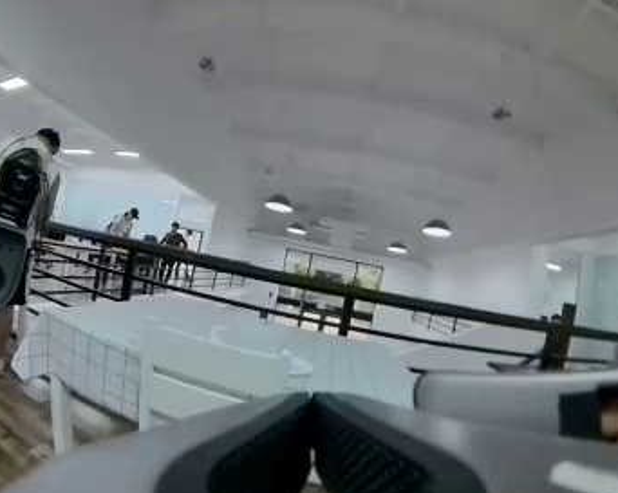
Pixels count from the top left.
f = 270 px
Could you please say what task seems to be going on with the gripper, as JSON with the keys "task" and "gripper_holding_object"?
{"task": "unclear; the gripper is facing a table with a checked cloth, and no manipulation is plainly visible", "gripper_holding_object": false}

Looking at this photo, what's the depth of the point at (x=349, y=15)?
Looks like 219 centimetres.

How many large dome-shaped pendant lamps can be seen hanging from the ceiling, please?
There are three dome-shaped pendant lamps plainly visible.

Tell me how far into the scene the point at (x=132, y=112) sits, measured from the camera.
The camera is 255 centimetres from the point at (x=132, y=112).

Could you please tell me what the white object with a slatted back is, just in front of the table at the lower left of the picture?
It is a white chair.

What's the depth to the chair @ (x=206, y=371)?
The chair @ (x=206, y=371) sits about 56 centimetres away.

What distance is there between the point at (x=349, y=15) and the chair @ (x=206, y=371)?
Looks like 308 centimetres.

